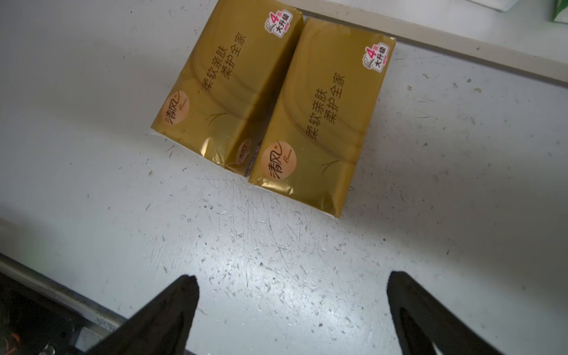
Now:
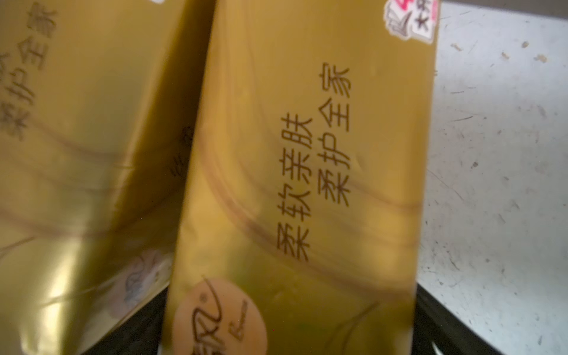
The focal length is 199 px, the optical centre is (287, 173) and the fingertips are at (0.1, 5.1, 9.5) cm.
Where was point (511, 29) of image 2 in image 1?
[462, 70]
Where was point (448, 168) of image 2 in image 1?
[409, 143]
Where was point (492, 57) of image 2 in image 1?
[447, 84]
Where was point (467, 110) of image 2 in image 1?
[426, 113]
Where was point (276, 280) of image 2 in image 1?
[303, 144]
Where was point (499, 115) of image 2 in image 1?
[445, 119]
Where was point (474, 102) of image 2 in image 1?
[431, 109]
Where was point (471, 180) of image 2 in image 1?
[421, 152]
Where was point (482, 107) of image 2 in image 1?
[435, 112]
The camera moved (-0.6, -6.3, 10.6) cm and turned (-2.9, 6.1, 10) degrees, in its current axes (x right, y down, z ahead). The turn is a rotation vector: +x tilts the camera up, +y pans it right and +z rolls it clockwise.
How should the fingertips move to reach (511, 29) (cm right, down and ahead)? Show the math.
Same point in image 1: (462, 70)
Lens distortion: small
Corrected for the turn = (462, 70) rotated by (2.9, -6.1, -10) degrees = (412, 40)
Shift in x = 412 - 511 = -99 px
Pixels from centre = 412 - 287 = 125 px
Depth = (focal length * move right - pixels from centre * move ahead) / shift = (199 * (-0.6) - 125 * 10.6) / (-99) = (-119.4 - 1325) / (-99) = -1444.4 / (-99) = 14.6 cm
Right of the camera: about 16.5 cm
Down from the camera: about -10.0 cm
From the fingertips = (right, down, depth) - fingertips = (16.5, -10.0, 14.6) - (0.1, 5.1, 9.5) = (16.4, -15.1, 5.1) cm
If I closed now, would that point be between the fingertips? no
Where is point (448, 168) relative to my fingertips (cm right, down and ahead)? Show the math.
Same point in image 1: (409, 143)
Lens distortion: small
Corrected for the turn = (409, 143) rotated by (2.9, -6.1, -10) degrees = (375, 116)
Shift in x = 375 - 448 = -73 px
Pixels from centre = 375 - 287 = 88 px
Depth = (focal length * move right - pixels from centre * move ahead) / shift = (199 * (-0.6) - 88 * 10.6) / (-73) = (-119.4 - 932.8) / (-73) = -1052.2 / (-73) = 14.4 cm
Right of the camera = (x - centre x) * depth / focal length = (448 - 287) * 14.4 / 199 = 11.7 cm
Down from the camera = (y - centre y) * depth / focal length = (168 - 173) * 14.4 / 199 = -0.4 cm
From the fingertips = (right, down, depth) - fingertips = (11.7, -0.4, 14.4) - (0.1, 5.1, 9.5) = (11.6, -5.5, 4.9) cm
If I closed now, would that point be between the fingertips? no
